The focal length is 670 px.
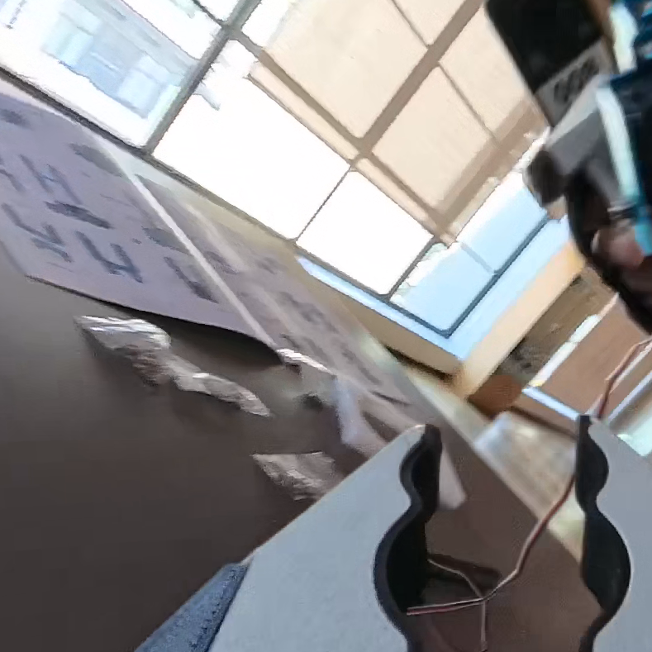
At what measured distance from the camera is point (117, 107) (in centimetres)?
425.0

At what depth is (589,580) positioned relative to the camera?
0.10m

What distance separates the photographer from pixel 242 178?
15.923ft

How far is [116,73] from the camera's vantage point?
13.665 feet

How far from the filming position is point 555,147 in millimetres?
260

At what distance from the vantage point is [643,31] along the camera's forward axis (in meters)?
0.18

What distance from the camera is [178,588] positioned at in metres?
0.27

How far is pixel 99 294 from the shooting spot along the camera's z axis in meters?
0.48
